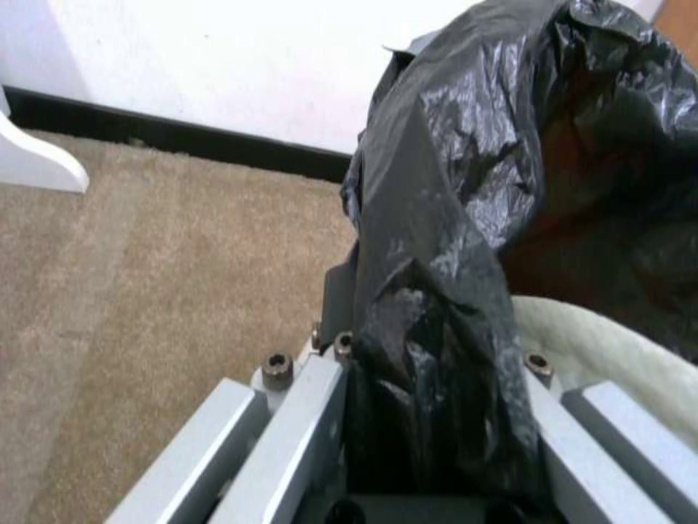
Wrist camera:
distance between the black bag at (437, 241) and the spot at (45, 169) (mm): 633
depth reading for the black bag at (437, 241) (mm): 83
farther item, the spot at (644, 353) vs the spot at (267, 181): spot at (267, 181)
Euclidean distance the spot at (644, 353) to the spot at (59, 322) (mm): 534
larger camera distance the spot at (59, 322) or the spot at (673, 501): spot at (59, 322)
